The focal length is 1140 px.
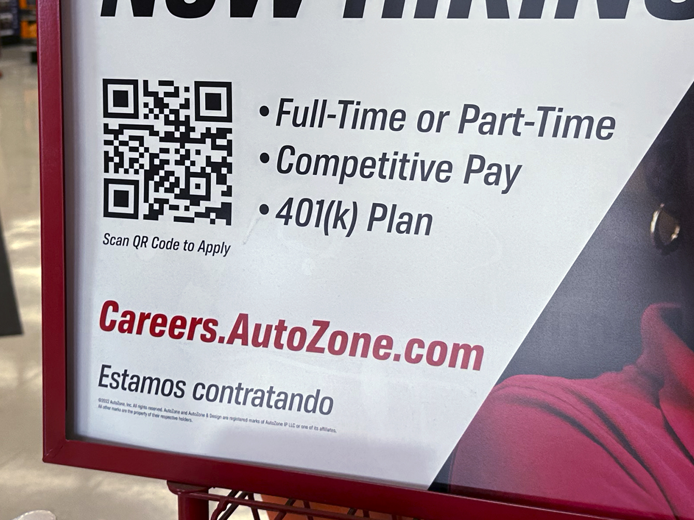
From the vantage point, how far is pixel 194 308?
110cm

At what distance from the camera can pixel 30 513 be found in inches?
45.7

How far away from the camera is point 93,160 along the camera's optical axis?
1.10 meters

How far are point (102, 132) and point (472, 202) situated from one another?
37cm

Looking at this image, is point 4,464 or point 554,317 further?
point 4,464

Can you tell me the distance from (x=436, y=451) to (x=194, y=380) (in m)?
0.24

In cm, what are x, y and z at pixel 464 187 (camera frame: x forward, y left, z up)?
(100, -10, 6)

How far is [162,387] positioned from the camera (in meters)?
1.12

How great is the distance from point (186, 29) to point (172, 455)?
1.35ft

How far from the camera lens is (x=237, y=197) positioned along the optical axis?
3.50 ft

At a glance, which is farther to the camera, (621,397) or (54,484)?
(54,484)

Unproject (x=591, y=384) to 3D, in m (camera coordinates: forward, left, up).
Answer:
(1.00, -0.21, -0.10)

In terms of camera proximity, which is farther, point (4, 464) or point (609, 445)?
point (4, 464)

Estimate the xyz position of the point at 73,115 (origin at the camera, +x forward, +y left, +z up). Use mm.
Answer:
(1099, 268, 142)

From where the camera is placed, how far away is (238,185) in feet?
3.49

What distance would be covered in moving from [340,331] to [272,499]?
31 cm

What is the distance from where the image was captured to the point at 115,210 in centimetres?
110

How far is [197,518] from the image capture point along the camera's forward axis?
1167 mm

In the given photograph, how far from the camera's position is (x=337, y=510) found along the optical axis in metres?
1.38

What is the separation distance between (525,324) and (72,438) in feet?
1.56

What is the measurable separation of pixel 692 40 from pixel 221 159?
1.40 feet
